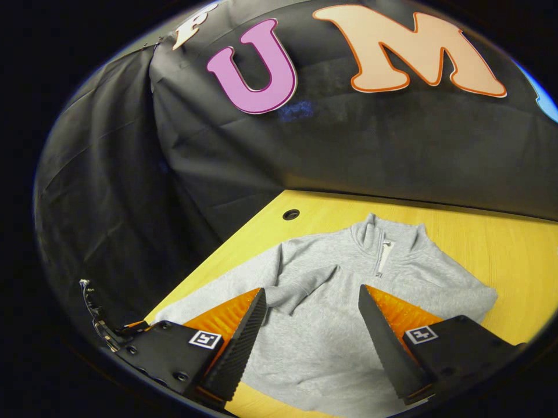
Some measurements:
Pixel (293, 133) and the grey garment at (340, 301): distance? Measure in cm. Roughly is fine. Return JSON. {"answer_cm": 47}
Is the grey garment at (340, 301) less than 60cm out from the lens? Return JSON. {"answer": true}
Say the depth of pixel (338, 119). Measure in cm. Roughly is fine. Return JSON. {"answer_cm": 38}
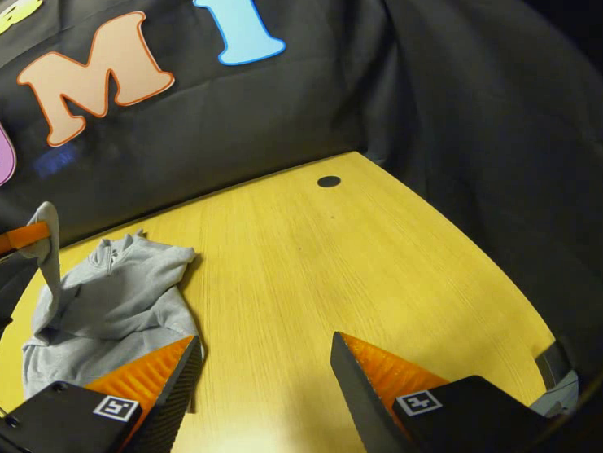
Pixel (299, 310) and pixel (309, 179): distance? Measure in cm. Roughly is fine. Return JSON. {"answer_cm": 41}
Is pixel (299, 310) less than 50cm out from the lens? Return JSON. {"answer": true}
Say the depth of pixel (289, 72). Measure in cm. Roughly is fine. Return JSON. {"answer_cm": 54}
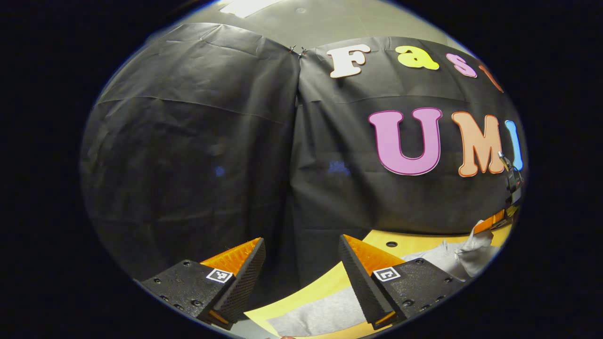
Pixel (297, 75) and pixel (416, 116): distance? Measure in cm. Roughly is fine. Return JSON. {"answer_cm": 72}
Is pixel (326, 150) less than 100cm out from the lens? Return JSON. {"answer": true}
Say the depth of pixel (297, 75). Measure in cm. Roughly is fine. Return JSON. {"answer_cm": 76}
